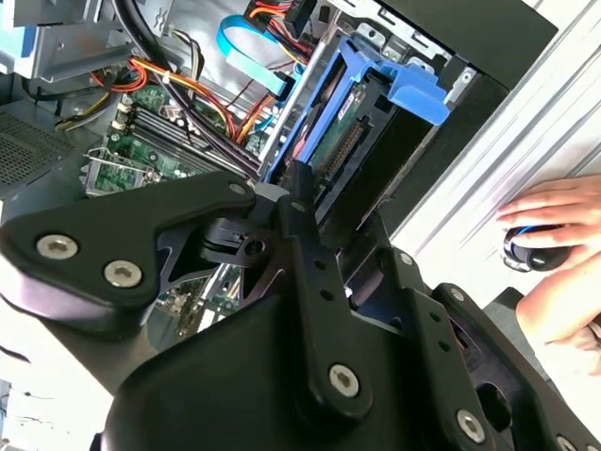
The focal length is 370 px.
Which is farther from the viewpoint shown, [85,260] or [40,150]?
[40,150]

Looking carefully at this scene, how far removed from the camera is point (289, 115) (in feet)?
0.82

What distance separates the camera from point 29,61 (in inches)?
8.90

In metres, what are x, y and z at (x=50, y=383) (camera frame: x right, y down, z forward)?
(-0.044, 0.028, 0.064)

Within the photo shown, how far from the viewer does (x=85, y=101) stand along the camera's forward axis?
15.11 inches

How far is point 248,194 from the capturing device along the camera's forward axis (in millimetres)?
110

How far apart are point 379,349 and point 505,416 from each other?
0.129 feet

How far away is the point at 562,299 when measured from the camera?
50.8cm

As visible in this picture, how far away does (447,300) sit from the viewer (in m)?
0.12

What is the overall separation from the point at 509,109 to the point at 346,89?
31.7cm

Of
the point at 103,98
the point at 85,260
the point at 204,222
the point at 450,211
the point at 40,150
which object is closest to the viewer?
the point at 85,260

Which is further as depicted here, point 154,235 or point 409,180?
point 409,180

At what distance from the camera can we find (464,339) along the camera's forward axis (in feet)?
0.36

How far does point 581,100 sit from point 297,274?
0.43 m

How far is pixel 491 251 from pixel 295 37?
1.283 ft

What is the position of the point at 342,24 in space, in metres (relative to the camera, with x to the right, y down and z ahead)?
(0.025, -0.122, 0.224)

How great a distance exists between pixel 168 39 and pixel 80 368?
37.0 cm

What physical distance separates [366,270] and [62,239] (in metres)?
0.09

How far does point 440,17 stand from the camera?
0.628 ft

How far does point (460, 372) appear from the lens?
80 mm

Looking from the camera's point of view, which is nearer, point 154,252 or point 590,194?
point 154,252

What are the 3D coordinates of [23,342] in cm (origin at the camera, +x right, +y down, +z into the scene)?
(-4.8, 2.0, 6.4)

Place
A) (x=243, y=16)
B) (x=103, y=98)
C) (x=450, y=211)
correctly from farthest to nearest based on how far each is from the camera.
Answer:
(x=450, y=211)
(x=103, y=98)
(x=243, y=16)
